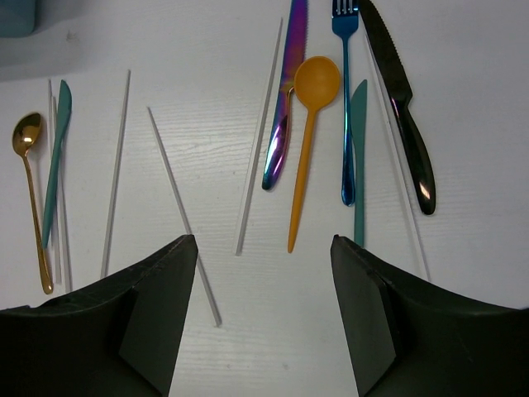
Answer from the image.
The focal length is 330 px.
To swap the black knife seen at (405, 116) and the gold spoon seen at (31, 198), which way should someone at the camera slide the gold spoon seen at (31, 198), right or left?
right

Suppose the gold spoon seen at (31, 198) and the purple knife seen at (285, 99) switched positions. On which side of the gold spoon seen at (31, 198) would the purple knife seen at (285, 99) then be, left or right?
left

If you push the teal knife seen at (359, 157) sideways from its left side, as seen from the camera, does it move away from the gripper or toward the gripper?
away from the gripper

